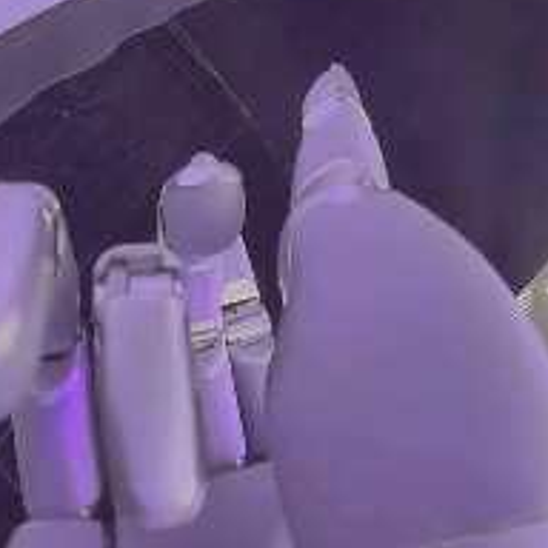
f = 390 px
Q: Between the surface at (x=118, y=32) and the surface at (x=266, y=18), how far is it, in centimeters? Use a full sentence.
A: In the real scene, the surface at (x=266, y=18) and the surface at (x=118, y=32) are separated by 60.3 cm, point to point.
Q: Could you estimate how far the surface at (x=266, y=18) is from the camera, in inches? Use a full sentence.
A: The surface at (x=266, y=18) sits 32.5 in from the camera.
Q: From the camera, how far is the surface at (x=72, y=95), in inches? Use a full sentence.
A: The depth of the surface at (x=72, y=95) is 28.4 in.
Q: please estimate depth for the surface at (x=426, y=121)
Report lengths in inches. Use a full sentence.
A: The surface at (x=426, y=121) appears at a camera distance of 33.9 in.
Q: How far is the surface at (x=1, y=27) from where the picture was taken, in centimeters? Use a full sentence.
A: The distance from the camera to the surface at (x=1, y=27) is 18.4 cm.
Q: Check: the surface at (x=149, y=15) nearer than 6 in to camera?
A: no
